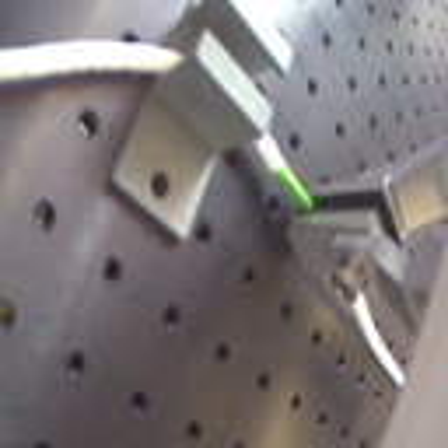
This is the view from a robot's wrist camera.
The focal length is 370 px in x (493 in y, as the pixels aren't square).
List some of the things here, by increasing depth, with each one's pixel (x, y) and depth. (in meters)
1. white rope: [47, 61], 0.090 m
2. gray metal clamp block: [208, 92], 0.103 m
3. metal angle bracket: [204, 106], 0.109 m
4. green tipped white cord: [271, 152], 0.134 m
5. white rope: [362, 309], 0.178 m

